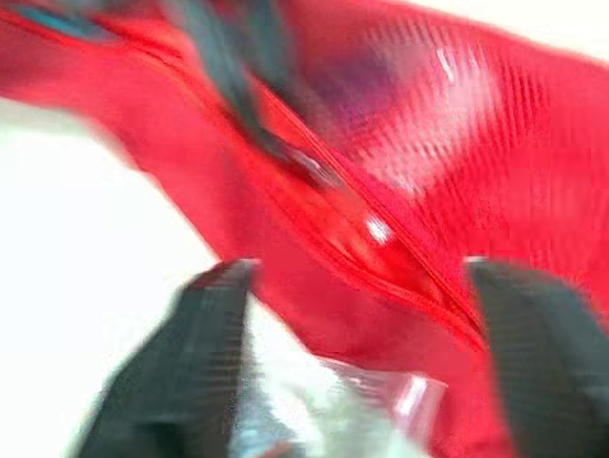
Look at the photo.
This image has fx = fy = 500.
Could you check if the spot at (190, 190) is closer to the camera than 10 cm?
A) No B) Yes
A)
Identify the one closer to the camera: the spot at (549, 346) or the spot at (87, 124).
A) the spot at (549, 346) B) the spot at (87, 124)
A)
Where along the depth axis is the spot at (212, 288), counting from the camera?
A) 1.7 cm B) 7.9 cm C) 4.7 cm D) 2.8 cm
B)
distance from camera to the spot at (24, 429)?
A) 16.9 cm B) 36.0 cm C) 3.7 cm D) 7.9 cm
A)
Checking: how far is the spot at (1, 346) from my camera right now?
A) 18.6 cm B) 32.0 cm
A)
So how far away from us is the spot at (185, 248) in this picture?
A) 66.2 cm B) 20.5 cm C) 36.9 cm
B)
